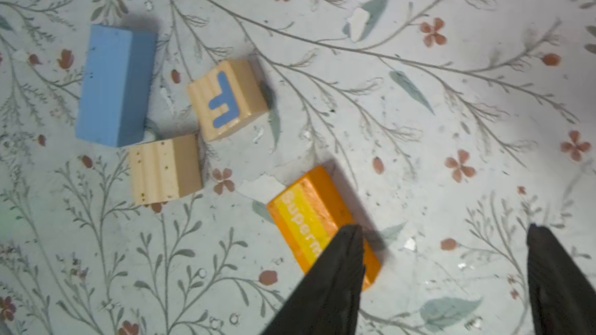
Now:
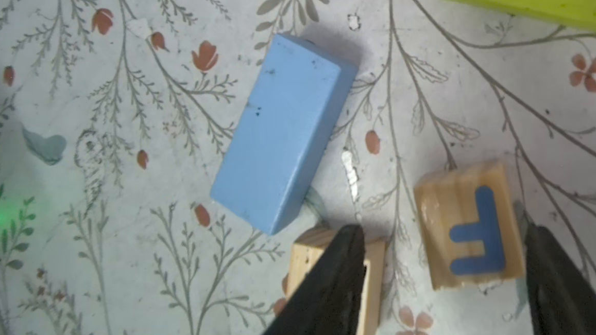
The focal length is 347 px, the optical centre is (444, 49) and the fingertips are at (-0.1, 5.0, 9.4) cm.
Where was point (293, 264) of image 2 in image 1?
[132, 159]
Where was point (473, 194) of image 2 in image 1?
[215, 78]
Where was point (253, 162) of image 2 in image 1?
[95, 107]
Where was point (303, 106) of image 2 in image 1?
[116, 62]
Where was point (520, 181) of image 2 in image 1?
[260, 69]
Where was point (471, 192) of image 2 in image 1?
[214, 78]
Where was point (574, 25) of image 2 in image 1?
out of view
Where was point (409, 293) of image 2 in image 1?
[215, 159]
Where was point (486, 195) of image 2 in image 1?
[222, 76]
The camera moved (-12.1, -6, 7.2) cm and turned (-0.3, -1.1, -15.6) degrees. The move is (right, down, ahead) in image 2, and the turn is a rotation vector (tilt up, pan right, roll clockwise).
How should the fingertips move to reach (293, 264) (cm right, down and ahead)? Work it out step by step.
Same point in image 1: (132, 159)
Lens distortion: small
Corrected for the turn = (132, 159) rotated by (0.3, 1.1, 15.6) degrees = (127, 70)
Disparity in y = 70 - 264 = -194 px
Pixels from centre = 70 - 49 = 21 px
Depth = (focal length * move down - pixels from centre * move ahead) / disparity = (347 * (-6) - 21 * 7.2) / (-194) = (-2082 - 151.2) / (-194) = -2233.2 / (-194) = 11.5 cm
Right of the camera ~ -5.0 cm
Down from the camera ~ 6.7 cm
From the fingertips = (right, down, depth) - fingertips = (-5.0, 6.7, 11.5) - (-0.1, 5.0, 9.4) = (-4.9, 1.7, 2.1) cm
If I closed now, would that point be between the fingertips? no
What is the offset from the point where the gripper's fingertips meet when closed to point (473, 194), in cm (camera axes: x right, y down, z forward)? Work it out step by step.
Same point in image 1: (215, 78)
Lens distortion: small
Corrected for the turn = (215, 78) rotated by (0.3, 1.1, 15.6) degrees = (225, 15)
Disparity in x = 225 - 473 = -248 px
Pixels from centre = 225 - 444 = -219 px
Depth = (focal length * move right - pixels from centre * move ahead) / disparity = (347 * (-12.1) - (-219) * 7.2) / (-248) = (-4198.7 - (-1576.8)) / (-248) = -2621.9 / (-248) = 10.6 cm
Right of the camera ~ 0.9 cm
Down from the camera ~ 4.2 cm
From the fingertips = (right, down, depth) - fingertips = (0.9, 4.2, 10.6) - (-0.1, 5.0, 9.4) = (1.0, -0.8, 1.2) cm
If I closed now, would that point be between the fingertips? maybe
